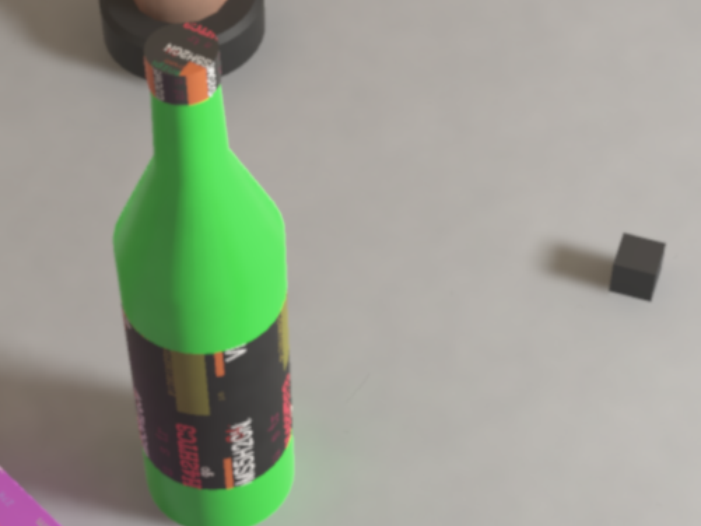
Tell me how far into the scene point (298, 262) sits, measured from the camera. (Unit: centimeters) 110.0
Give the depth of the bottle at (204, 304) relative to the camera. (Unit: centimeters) 84.5
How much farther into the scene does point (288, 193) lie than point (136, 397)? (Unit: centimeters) 19.4
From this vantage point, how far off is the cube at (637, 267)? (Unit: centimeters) 106.7
